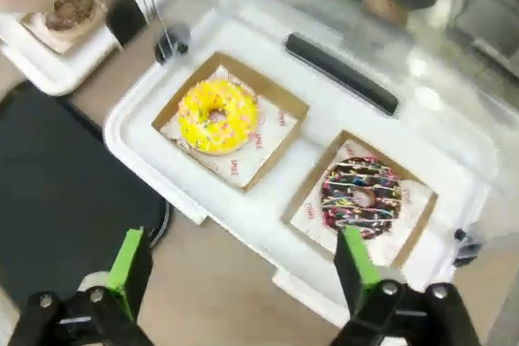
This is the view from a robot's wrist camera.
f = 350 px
Does the yellow donut measure less than 20 cm in width? Answer yes or no.
yes
Should the yellow donut go down or up in the frame in order to reach the white tray at [251, 214]?
down
